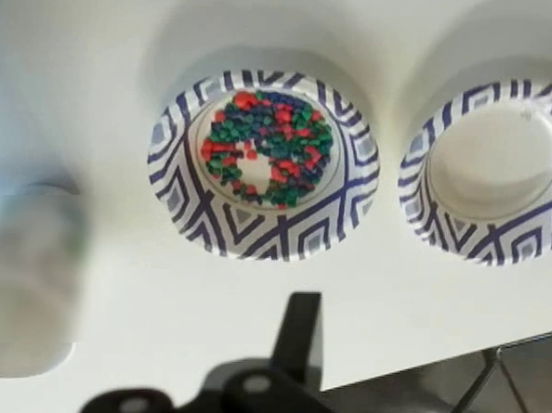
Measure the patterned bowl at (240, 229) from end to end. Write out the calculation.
Actual span ≈ 14.9 cm
Edge pixels: (148, 160), (379, 171)
Span in the image = √((379 − 148)² + (171 − 160)²) = 231 px
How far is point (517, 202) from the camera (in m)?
0.52
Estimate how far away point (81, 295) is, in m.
0.42
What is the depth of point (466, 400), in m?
1.61
